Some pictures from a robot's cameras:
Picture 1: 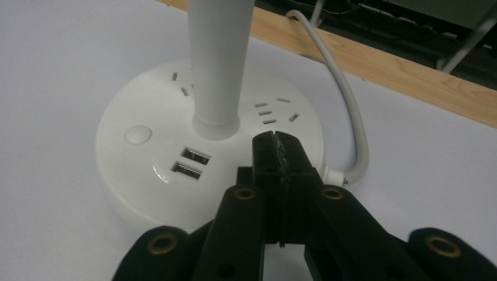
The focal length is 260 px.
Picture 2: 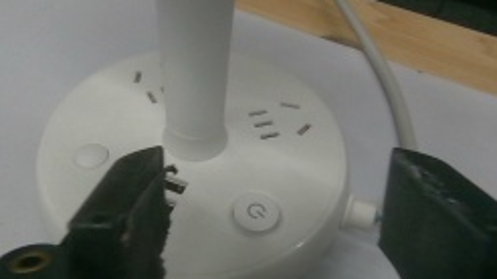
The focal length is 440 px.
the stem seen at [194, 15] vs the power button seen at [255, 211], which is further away The power button
